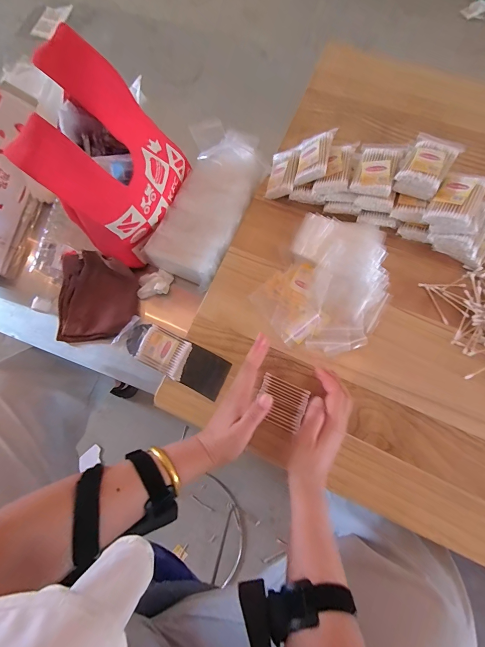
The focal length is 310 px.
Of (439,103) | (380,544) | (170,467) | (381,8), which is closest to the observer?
(170,467)

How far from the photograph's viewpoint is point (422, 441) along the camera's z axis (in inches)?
16.64

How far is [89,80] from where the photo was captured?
386 millimetres

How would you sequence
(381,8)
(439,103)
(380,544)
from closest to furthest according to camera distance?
(380,544) → (439,103) → (381,8)

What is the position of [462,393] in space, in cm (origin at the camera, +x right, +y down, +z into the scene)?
(31.5, 10.0, 44.7)

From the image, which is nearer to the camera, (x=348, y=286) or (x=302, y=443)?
(x=302, y=443)

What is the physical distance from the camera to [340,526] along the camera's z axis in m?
0.47

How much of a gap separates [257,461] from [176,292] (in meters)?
0.59

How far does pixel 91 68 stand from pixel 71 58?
22 millimetres

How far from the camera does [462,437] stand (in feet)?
1.39

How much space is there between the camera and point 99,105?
1.339ft

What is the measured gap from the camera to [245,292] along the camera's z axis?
0.50 meters

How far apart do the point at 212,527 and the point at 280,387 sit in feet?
2.06

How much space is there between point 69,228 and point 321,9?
1.23 metres

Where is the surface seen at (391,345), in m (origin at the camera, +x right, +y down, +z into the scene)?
(0.223, 0.033, 0.468)

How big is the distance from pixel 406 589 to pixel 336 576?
0.13 m

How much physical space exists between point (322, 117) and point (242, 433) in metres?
0.56

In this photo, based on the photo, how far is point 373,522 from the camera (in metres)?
0.47

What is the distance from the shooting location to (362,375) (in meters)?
0.46

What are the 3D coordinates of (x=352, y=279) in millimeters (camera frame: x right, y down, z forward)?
(166, -66, 469)

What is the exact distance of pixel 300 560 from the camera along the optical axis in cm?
32.8

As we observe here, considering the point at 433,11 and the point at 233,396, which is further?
the point at 433,11

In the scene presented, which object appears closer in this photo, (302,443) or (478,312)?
(302,443)
